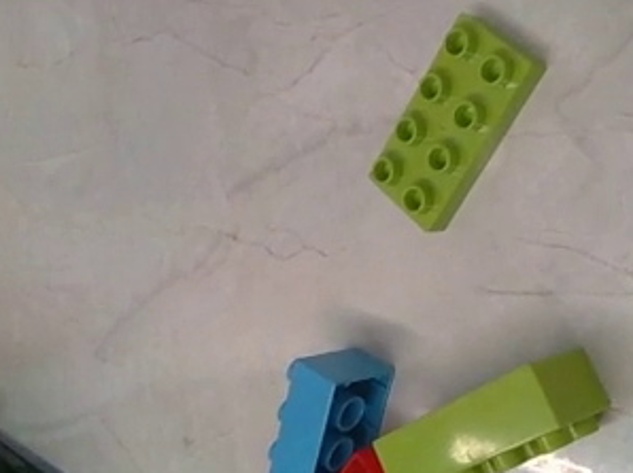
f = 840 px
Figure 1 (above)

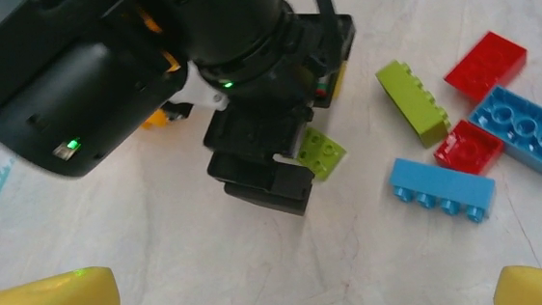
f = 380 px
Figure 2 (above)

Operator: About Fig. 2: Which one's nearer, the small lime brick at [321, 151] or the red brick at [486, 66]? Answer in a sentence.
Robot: Between the small lime brick at [321, 151] and the red brick at [486, 66], the lens is nearest to the red brick.
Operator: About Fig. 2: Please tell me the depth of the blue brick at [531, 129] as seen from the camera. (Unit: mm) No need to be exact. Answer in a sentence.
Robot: The depth of the blue brick at [531, 129] is 243mm.
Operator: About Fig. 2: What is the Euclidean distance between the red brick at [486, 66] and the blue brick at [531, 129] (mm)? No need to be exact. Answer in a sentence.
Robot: The 3D distance between the red brick at [486, 66] and the blue brick at [531, 129] comes to 54mm.
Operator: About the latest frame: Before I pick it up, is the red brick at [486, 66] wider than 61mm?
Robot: No
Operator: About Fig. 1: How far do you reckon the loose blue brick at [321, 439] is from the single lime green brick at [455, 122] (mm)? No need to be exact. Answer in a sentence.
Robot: The actual distance between the loose blue brick at [321, 439] and the single lime green brick at [455, 122] is close to 112mm.
